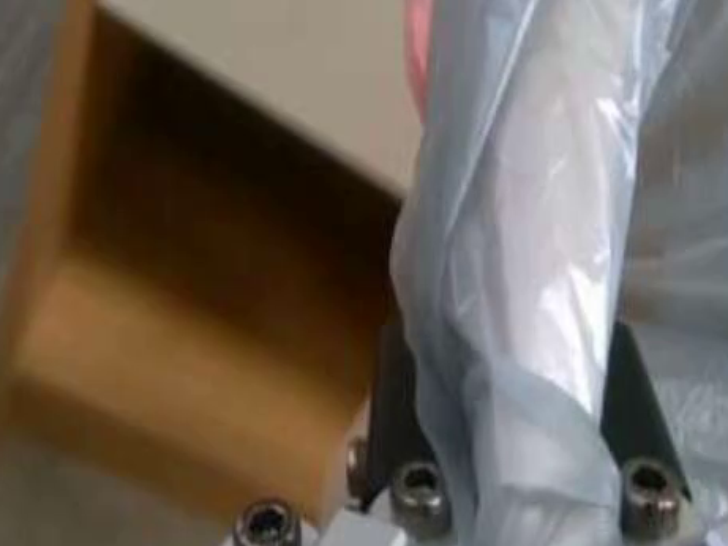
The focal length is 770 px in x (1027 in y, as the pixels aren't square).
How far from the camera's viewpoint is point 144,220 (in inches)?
22.25

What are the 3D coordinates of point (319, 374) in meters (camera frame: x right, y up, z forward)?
(-0.031, -0.056, 0.572)

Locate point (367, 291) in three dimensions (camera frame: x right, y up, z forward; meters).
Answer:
(0.004, -0.012, 0.642)

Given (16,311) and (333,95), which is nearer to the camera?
(333,95)

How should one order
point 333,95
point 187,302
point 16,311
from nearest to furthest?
point 333,95 → point 16,311 → point 187,302

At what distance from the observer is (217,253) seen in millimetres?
584

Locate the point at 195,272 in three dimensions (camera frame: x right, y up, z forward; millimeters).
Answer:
(-120, 0, 565)

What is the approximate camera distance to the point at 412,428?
0.12 m

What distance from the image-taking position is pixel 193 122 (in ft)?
2.11

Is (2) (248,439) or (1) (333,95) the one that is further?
(2) (248,439)

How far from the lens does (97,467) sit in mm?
524

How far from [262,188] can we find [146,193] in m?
0.10

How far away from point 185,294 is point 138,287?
3.2 centimetres

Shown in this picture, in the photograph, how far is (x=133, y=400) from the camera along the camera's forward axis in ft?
1.61

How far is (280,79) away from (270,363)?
0.811 feet

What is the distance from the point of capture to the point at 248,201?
2.061 feet

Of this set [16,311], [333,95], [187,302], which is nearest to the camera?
[333,95]

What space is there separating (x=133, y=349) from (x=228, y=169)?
165mm

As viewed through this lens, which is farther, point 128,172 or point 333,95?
point 128,172

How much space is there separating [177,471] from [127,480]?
1.70 inches

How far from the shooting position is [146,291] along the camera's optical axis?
537 millimetres

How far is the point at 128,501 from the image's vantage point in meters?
0.52

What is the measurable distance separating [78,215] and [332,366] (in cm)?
19.3
